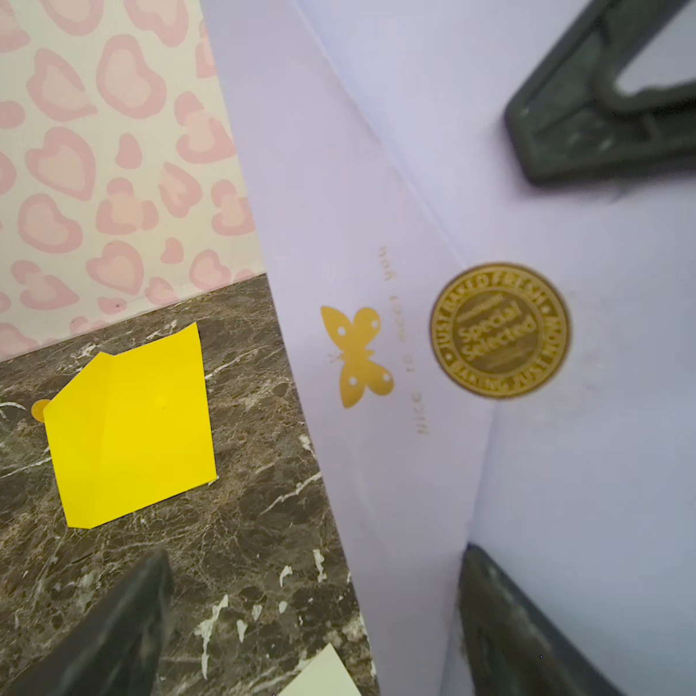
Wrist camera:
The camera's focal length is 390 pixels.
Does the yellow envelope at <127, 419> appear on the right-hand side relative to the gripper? no
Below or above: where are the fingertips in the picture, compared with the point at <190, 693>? above
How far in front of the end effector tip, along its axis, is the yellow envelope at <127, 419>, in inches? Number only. 10.5
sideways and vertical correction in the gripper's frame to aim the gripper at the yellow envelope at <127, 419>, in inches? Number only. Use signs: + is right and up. [-7.5, -6.2]
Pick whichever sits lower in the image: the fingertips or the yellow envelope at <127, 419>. the fingertips
